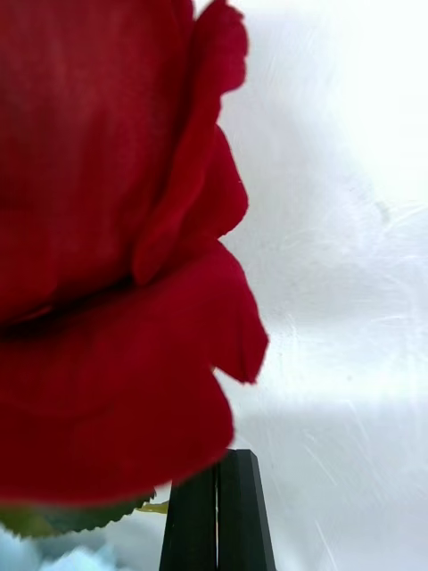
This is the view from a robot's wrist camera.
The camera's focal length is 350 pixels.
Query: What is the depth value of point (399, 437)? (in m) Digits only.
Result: 0.122
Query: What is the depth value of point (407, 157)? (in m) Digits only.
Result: 0.093
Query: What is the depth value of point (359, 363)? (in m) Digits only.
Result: 0.113
